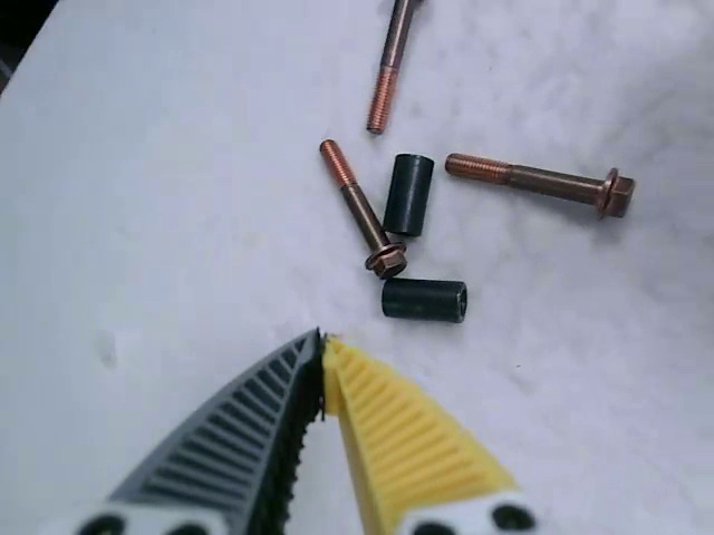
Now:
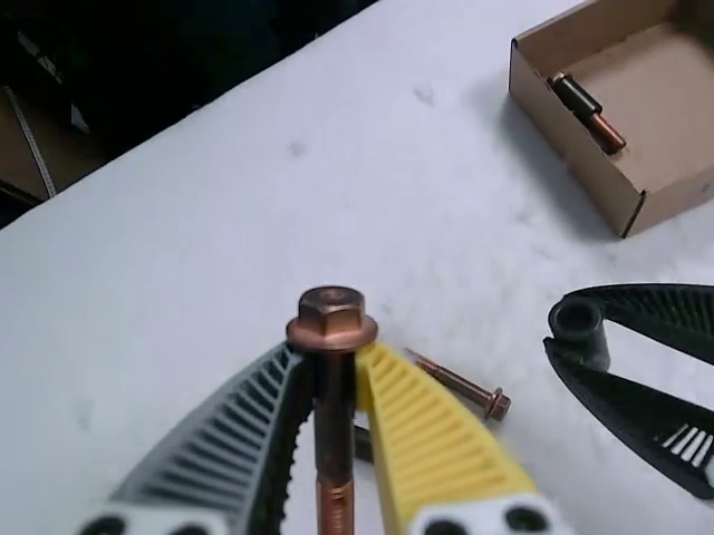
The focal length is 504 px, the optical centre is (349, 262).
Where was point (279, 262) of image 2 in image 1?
[251, 89]
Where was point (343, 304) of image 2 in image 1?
moved
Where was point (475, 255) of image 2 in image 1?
out of view
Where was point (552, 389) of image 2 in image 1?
[699, 148]
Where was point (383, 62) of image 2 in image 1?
out of view
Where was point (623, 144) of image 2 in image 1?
out of view
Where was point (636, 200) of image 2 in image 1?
out of view
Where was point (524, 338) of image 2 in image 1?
[640, 82]
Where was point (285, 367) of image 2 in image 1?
on the gripper
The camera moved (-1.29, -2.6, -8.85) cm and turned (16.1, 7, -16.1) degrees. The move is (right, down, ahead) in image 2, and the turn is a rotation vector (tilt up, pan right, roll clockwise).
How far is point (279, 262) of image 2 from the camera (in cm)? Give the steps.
Same point in image 1: (251, 89)
Lens distortion: small
Corrected for the turn = (251, 89) rotated by (-16.1, -7, 16.1) degrees = (225, 205)
Shift in y = 205 - 262 = -57 px
Pixels from centre = 205 - 262 = -57 px
Depth = (focal length * move down - pixels from centre * move ahead) / shift = (504 * (-2.6) - (-57) * (-8.85)) / (-57) = (-1310.4 - 504.45) / (-57) = -1814.85 / (-57) = 31.8 cm
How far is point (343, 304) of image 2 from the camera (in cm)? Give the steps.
Same point in image 1: it moved, so can't triangulate
Depth by eye ≈ 11.2 cm
